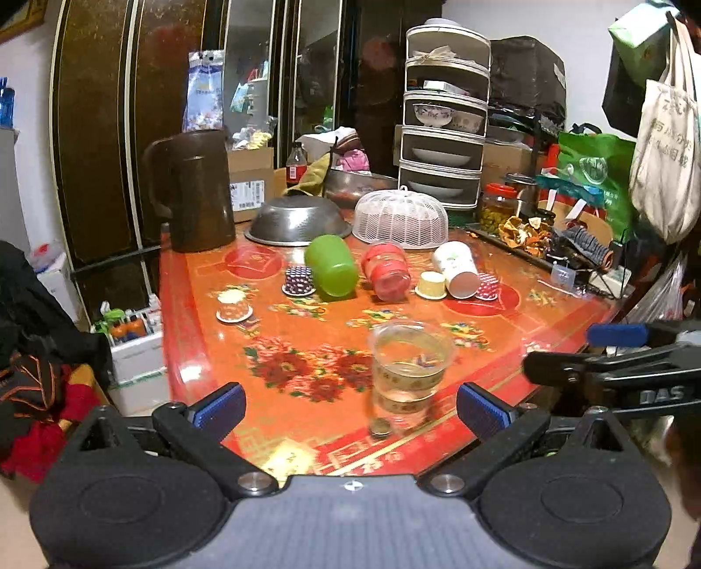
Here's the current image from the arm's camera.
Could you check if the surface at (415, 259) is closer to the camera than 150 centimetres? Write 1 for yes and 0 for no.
1
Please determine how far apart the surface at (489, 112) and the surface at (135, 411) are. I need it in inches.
74.4 inches.
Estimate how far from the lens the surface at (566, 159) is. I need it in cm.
95.9 centimetres.
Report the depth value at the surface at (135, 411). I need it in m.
1.091 metres.
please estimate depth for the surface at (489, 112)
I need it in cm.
104.5 centimetres.
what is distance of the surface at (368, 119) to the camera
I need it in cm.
142.8 centimetres.
